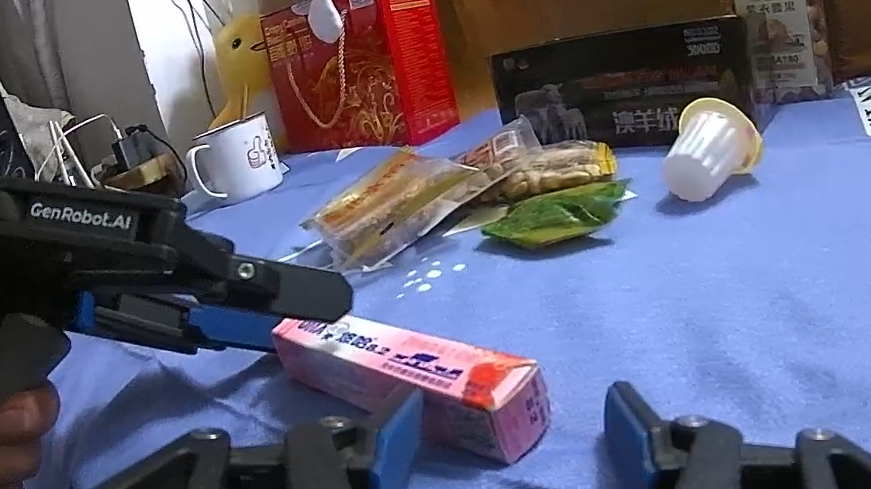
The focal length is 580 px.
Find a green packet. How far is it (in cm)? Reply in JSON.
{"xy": [562, 215], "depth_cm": 27.3}
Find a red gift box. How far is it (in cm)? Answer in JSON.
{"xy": [381, 86], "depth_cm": 60.3}
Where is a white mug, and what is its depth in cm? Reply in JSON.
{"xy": [243, 163], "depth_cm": 57.0}
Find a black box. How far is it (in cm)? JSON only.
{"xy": [623, 90], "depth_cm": 39.1}
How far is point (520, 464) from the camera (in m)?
0.142
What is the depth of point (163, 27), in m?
0.784
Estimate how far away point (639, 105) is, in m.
0.389
